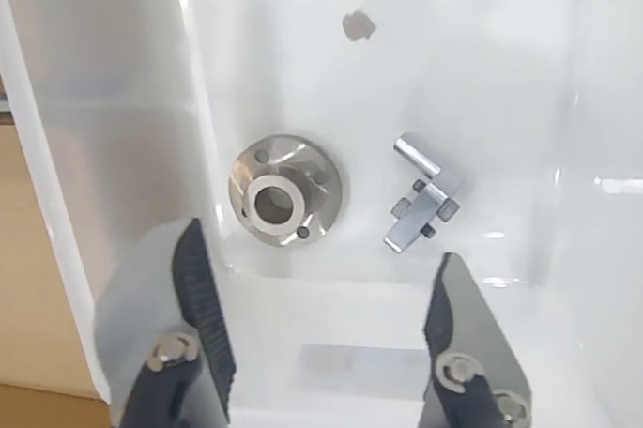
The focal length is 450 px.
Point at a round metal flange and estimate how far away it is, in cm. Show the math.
Position in the image: (283, 188)
Endpoints: (229, 190), (342, 190)
Apparent size = 342 - 229 = 113 px
Physical size ≈ 5.3 cm
Distance from the camera = focal length × physical size / apparent size = 450 × 5.3 / 113 = 21.1 cm
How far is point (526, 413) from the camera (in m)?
0.085
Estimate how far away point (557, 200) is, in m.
0.196
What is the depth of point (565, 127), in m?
0.184
